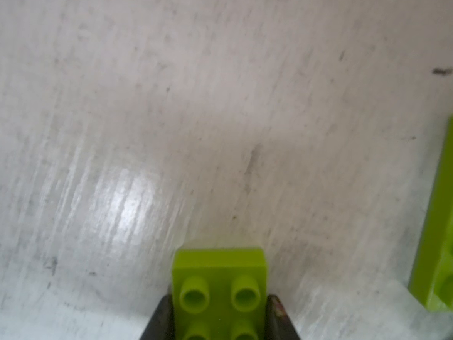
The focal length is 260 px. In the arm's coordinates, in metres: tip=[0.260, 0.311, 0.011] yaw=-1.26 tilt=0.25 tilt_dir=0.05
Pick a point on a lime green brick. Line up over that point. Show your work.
Lime green brick: pixel (219, 272)
Going straight down, the gripper lands at: (222, 313)
Offset right in the picture ≈ -0.001 m
Offset up in the picture ≈ 0.019 m
Picture right, in the arm's axes = (cos(yaw), sin(yaw)) = (cos(-1.26), sin(-1.26)) = (0.306, -0.952)
Picture up, in the arm's axes = (-sin(yaw), cos(yaw)) = (0.952, 0.306)
Move = offset right × picture right + offset up × picture up = -0.001 × (0.306, -0.952) + 0.019 × (0.952, 0.306) = (0.018, 0.007) m
Goal = tip + move = (0.260, 0.311) + (0.018, 0.007) = (0.278, 0.318) m
Length of the move = √(0.018² + 0.007²) = 0.019 m
Lined up to begin with (within 0.02 m)? 0.019 < 0.02, so yes
